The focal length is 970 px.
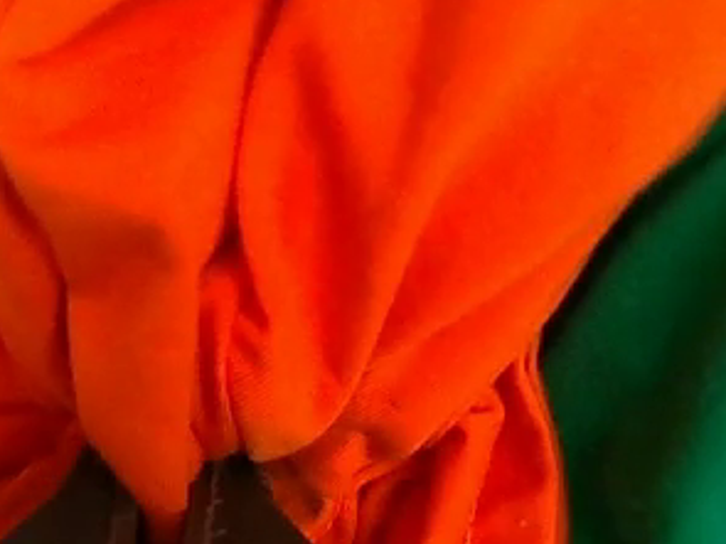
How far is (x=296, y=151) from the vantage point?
0.384 ft

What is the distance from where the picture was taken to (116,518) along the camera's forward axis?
9.7 centimetres

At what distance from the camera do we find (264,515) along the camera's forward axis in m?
0.099

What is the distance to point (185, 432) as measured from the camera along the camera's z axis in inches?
4.27

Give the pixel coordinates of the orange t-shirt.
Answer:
[431,102]

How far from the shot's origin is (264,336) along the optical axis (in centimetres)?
11.5

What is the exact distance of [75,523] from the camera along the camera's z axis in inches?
3.71

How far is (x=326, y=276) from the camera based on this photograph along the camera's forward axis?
11.7cm
